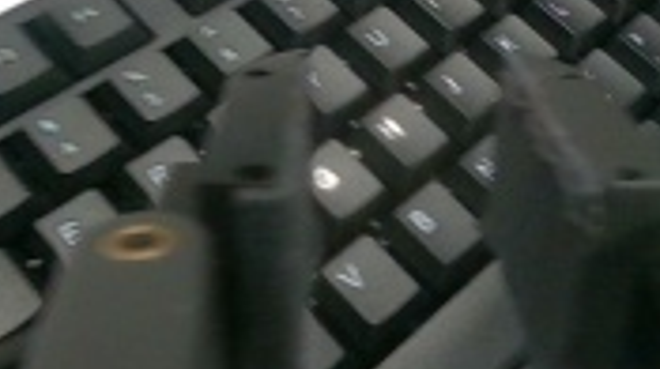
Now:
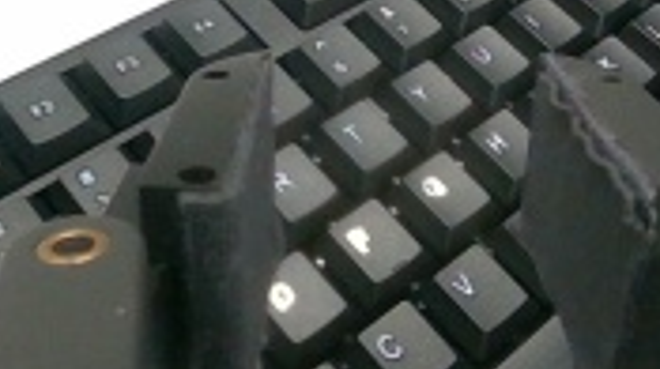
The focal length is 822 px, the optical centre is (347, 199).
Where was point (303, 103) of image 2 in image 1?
[188, 93]
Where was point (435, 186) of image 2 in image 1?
[325, 176]
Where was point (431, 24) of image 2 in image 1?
[326, 7]
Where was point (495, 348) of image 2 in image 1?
[386, 341]
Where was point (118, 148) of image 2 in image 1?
out of view
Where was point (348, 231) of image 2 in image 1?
hidden
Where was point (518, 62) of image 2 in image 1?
[415, 44]
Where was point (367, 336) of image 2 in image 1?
hidden
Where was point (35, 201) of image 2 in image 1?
out of view
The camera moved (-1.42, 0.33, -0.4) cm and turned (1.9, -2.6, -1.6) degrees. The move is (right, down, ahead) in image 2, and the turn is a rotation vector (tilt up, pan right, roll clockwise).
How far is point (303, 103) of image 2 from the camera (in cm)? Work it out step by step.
Match in image 1: (188, 93)
Lens distortion: small
With the camera's turn undone = (188, 93) rotated by (-1.9, 2.6, 1.6) degrees = (230, 117)
Disparity in x = 230 - 303 = -73 px
Pixels from centre = 230 - 347 = -117 px
Depth = (focal length × move right - pixels from centre × move ahead) / disparity = (822 × (-1.42) - (-117) × (-0.4)) / (-73) = (-1167.24 - 46.8) / (-73) = -1214.04 / (-73) = 16.6 cm
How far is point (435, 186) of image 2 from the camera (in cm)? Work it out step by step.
Match in image 1: (325, 176)
Lens distortion: small
With the camera's turn undone = (325, 176) rotated by (-1.9, 2.6, 1.6) degrees = (363, 203)
Disparity in x = 363 - 435 = -72 px
Pixels from centre = 363 - 347 = 16 px
Depth = (focal length × move right - pixels from centre × move ahead) / disparity = (822 × (-1.42) - 16 × (-0.4)) / (-72) = (-1167.24 - (-6.4)) / (-72) = -1160.84 / (-72) = 16.1 cm
